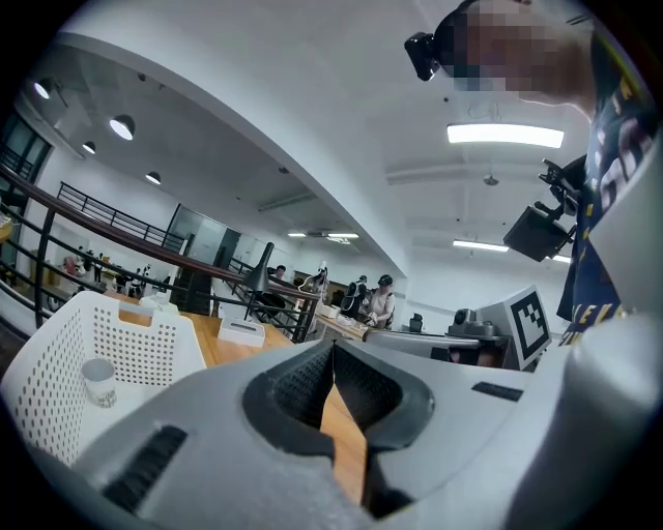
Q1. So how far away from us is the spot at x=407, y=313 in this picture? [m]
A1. Roughly 4.21 meters from the viewpoint.

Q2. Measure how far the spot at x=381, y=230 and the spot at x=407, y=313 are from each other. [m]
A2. It's about 2.85 meters.

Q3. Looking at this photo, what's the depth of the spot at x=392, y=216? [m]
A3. It's 3.14 meters away.

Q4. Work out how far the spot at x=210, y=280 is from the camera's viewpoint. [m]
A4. Depth: 5.18 meters.

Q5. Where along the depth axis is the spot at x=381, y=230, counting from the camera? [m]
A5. Estimated at 2.79 meters.

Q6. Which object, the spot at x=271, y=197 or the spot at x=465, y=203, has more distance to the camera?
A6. The more distant is the spot at x=271, y=197.

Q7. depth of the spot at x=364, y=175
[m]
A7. It's roughly 2.21 meters from the lens.

